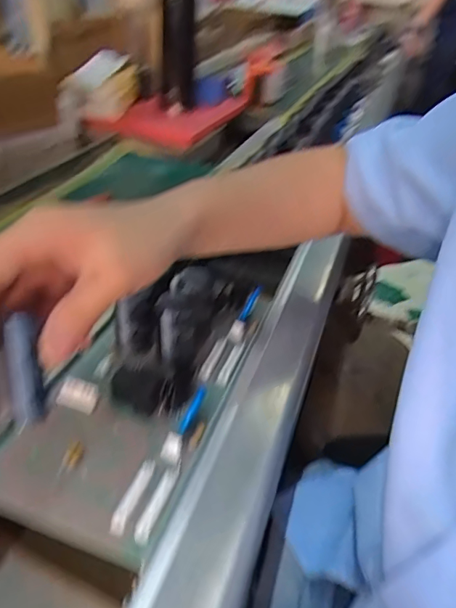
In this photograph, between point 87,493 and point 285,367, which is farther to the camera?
point 285,367

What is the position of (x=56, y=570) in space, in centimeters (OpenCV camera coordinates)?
(-11.3, 17.5, 31.2)

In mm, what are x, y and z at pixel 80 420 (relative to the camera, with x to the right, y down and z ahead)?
(-99, 78, 319)

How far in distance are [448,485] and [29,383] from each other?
0.692ft

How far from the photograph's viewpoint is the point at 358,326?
0.557 m

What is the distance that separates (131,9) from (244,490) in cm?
90.4

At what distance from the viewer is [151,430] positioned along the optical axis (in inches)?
12.70

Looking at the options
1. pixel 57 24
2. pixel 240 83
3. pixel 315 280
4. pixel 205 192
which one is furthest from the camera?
pixel 240 83

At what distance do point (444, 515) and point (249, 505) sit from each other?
0.333 feet

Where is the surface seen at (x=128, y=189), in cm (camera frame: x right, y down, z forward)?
(-13.1, -15.2, 62.7)

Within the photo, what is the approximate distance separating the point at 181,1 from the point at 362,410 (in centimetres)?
79.9

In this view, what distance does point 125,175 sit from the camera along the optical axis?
0.635 m

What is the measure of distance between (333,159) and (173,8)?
561mm

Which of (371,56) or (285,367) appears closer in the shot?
(285,367)

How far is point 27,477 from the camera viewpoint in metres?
0.282

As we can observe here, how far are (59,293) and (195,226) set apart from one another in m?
0.086

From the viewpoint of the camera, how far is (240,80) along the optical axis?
3.332 feet

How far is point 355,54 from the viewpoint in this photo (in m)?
1.858

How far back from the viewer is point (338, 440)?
54.4 cm

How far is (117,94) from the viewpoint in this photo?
2.552 feet

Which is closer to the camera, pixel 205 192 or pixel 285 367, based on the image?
pixel 205 192

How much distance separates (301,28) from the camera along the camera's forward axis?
7.686 ft

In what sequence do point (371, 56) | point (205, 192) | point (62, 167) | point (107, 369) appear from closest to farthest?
point (205, 192)
point (107, 369)
point (62, 167)
point (371, 56)
